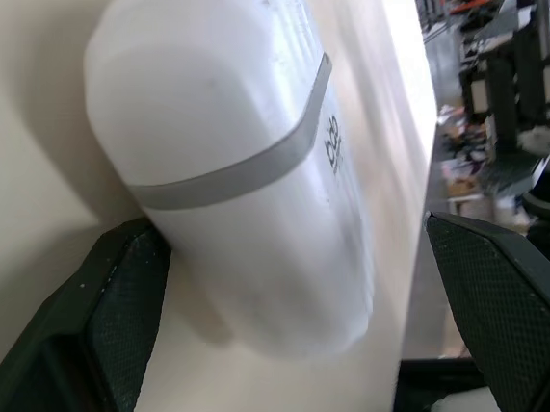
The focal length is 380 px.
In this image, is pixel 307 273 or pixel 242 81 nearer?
pixel 242 81

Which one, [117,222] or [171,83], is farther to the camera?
[117,222]

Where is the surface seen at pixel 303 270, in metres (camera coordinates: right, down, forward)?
(0.006, 0.015, 0.085)

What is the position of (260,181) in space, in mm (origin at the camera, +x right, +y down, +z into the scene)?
(-3, -4, 69)

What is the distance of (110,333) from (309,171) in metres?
0.046

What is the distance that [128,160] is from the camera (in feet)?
0.229

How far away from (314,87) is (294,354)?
0.221 feet

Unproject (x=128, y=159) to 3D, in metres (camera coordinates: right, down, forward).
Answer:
(-0.027, -0.009, 0.070)

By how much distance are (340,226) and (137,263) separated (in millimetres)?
44

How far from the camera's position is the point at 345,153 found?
9.2cm

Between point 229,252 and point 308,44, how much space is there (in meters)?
0.046

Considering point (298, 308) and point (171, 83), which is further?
point (298, 308)

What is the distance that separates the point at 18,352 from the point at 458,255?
3.37 inches

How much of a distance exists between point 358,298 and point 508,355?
0.120 feet

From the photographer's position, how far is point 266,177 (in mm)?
69

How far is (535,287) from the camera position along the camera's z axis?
0.063m

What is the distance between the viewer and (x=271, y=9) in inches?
2.65

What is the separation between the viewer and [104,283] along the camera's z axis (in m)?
0.062

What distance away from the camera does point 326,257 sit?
86mm

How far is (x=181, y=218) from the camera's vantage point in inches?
2.90

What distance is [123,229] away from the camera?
78 millimetres
